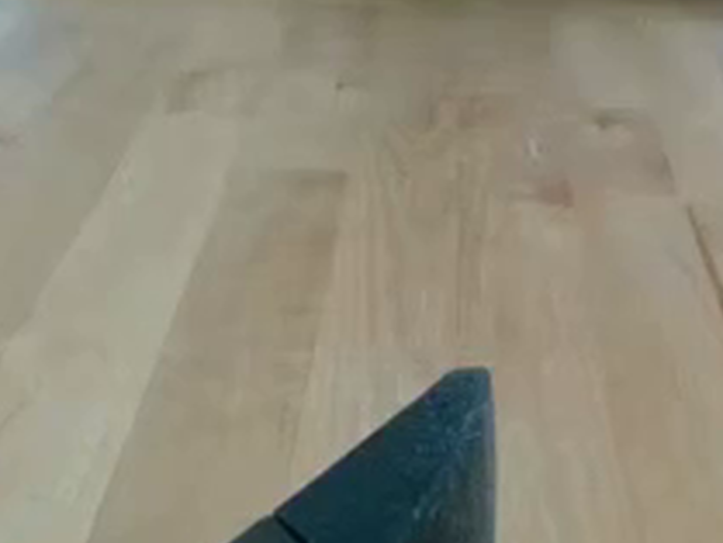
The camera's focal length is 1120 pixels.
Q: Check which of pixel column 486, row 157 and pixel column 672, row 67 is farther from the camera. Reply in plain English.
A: As for pixel column 486, row 157 and pixel column 672, row 67, the farther away is pixel column 672, row 67.
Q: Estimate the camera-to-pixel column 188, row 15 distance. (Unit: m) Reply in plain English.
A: Relative to the camera, pixel column 188, row 15 sits at a depth of 0.638 m.
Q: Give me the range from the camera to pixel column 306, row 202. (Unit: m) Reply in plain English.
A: Pixel column 306, row 202 lies at roughly 0.453 m from the camera.
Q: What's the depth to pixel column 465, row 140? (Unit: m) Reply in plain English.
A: In this image, the depth of pixel column 465, row 140 is roughly 0.502 m.
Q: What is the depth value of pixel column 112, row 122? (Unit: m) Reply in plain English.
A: The distance from the camera to pixel column 112, row 122 is 0.514 m.
